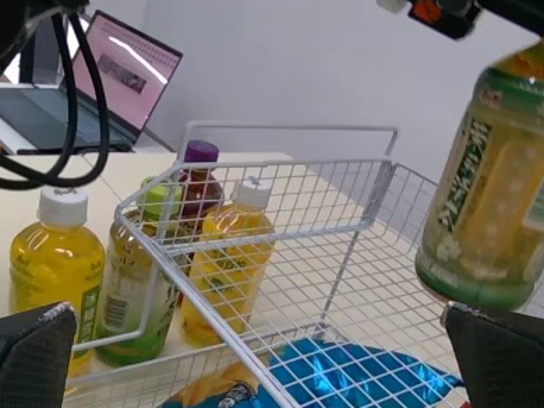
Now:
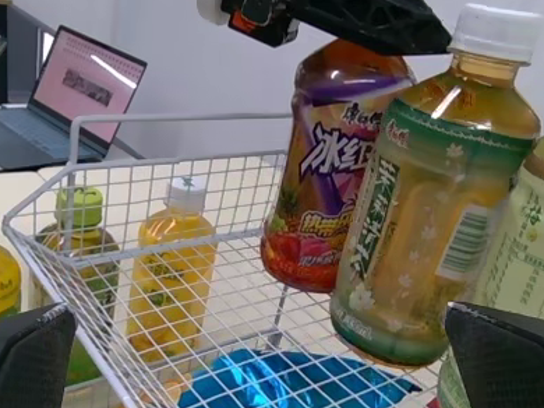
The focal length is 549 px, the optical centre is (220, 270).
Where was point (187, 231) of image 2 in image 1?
[249, 229]
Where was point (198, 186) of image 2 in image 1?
[263, 187]
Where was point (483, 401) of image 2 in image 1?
on the gripper
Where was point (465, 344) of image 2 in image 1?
on the gripper
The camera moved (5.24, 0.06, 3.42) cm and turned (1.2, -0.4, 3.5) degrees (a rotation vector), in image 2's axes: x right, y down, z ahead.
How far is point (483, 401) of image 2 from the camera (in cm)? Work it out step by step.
Match in image 1: it moves with the camera, so can't triangulate
Depth by eye: about 9.1 cm
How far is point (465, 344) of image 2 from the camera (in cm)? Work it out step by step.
Match in image 1: it moves with the camera, so can't triangulate
Depth by eye: about 9.9 cm
